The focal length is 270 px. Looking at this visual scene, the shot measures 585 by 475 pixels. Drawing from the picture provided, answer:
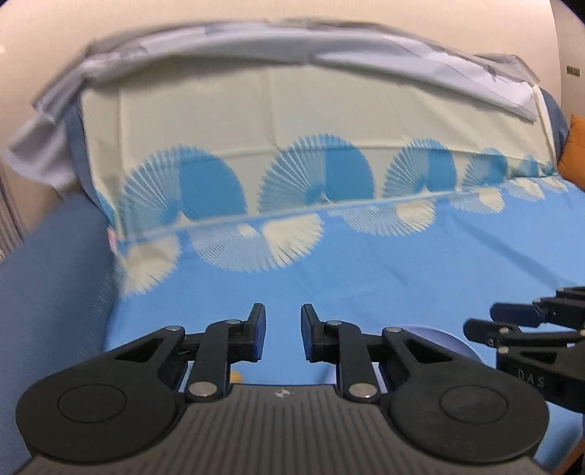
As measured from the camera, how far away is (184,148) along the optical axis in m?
0.49

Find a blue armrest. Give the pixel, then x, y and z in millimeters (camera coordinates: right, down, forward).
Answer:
(55, 256), at (-352, 18, 306)

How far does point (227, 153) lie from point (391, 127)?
39.2 cm

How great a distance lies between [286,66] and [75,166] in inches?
19.88

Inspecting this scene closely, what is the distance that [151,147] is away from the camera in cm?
47.1

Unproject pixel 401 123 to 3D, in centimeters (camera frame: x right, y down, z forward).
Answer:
(28.9, -30.1, 58.5)

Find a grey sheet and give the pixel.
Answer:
(256, 44)

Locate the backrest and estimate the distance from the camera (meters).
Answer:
[293, 121], 0.529 meters

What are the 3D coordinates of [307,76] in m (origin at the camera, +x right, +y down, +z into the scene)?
(0.049, -0.360, 0.502)

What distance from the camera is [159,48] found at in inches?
15.48

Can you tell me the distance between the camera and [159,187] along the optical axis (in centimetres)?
49.8

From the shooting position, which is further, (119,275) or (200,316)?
(119,275)

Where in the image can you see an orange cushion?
(576,154)

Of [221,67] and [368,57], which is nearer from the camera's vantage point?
[221,67]

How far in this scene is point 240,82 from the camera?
47.7cm

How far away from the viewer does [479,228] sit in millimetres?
510

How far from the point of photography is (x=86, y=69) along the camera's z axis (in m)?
0.37

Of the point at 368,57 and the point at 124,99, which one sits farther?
the point at 368,57

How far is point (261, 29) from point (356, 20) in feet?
0.98

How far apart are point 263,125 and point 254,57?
153 millimetres

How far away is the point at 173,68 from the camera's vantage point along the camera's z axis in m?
0.43
